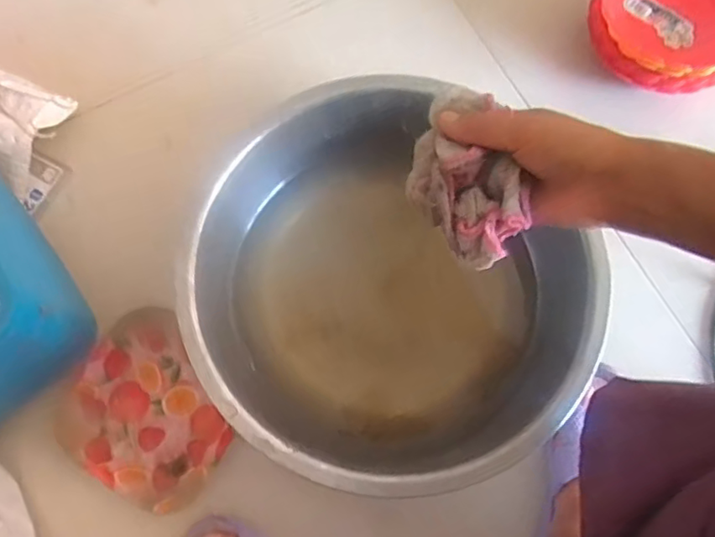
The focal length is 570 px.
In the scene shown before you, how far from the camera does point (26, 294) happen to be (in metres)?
0.445

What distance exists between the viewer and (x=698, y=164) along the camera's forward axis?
32.2cm

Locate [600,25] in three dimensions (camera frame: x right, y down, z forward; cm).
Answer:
(32.2, -32.2, 76.1)

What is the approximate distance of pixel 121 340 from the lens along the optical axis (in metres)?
0.633

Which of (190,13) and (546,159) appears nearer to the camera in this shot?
(546,159)

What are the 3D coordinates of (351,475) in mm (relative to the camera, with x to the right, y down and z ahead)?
(-5, 168, 471)

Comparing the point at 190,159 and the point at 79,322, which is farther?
the point at 190,159

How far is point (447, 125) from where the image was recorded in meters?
0.384

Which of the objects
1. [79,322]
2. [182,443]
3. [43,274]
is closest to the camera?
[43,274]

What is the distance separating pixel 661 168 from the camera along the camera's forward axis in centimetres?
33.1

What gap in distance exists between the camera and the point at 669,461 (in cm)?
36.1

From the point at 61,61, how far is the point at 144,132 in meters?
0.162

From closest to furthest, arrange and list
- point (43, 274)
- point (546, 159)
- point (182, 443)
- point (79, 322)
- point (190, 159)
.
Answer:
point (546, 159) → point (43, 274) → point (79, 322) → point (182, 443) → point (190, 159)

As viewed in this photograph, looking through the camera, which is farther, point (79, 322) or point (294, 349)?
point (294, 349)

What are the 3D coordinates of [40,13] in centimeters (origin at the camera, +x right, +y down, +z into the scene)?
(-43.2, -34.8, 76.4)

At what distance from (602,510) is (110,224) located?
0.583 meters

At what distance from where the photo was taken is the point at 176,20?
0.749 metres

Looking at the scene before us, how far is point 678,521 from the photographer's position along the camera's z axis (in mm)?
360

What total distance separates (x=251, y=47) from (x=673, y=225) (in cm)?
56.0

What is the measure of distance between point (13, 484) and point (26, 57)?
53.4 cm

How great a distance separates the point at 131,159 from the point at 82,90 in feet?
0.414

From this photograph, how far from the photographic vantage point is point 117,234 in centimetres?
67.5

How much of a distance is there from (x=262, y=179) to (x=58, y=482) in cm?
38.7
